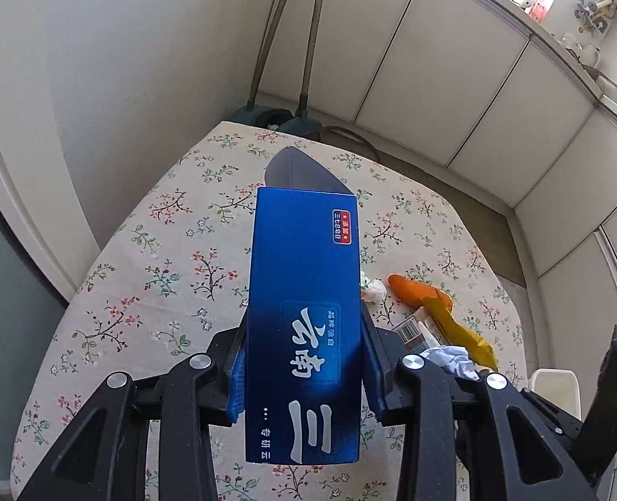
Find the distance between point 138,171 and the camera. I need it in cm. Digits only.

47.4

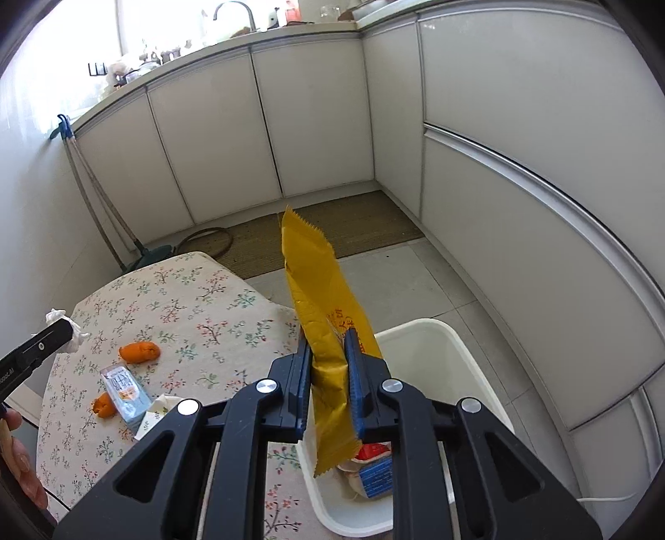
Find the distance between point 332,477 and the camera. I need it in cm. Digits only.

31.7

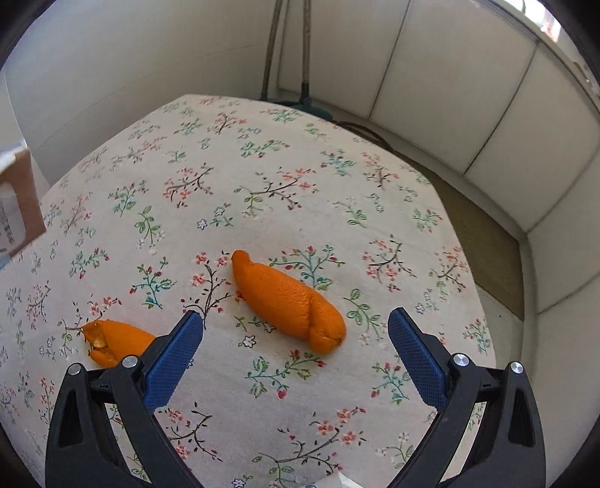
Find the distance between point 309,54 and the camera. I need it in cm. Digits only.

46.2

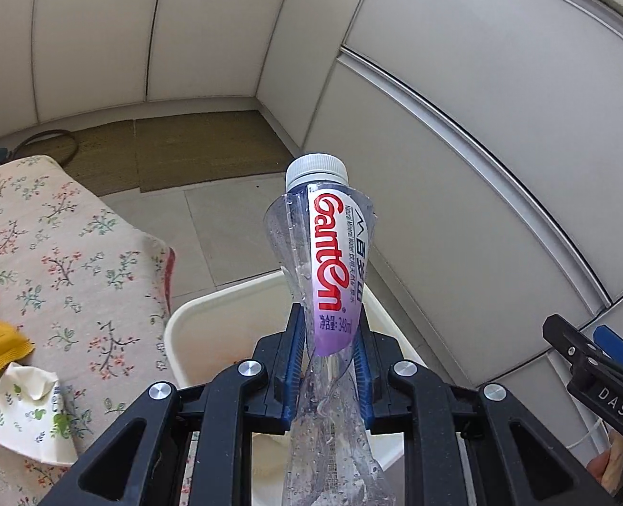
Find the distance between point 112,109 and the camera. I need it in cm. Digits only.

71.8

